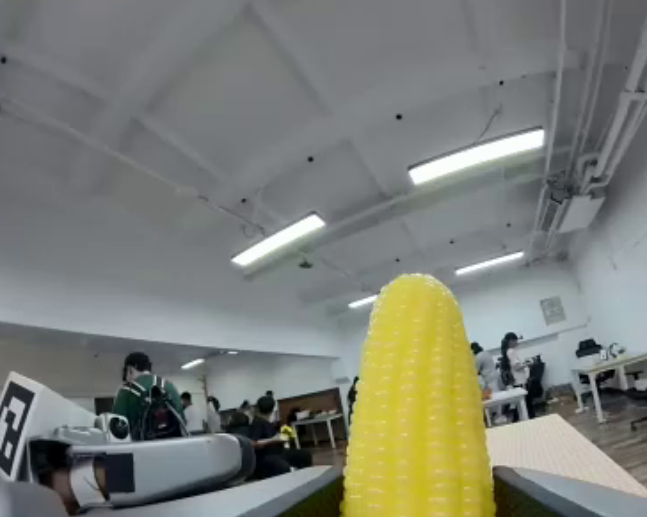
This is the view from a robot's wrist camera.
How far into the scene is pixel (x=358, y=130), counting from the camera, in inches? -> 110.2 in
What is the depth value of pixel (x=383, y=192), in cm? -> 352.3 cm
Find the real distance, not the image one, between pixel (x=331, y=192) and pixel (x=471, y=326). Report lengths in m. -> 3.740 m
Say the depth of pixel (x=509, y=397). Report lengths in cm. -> 194.2 cm
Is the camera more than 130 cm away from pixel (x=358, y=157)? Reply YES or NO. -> YES
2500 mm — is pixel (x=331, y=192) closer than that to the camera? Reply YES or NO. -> NO
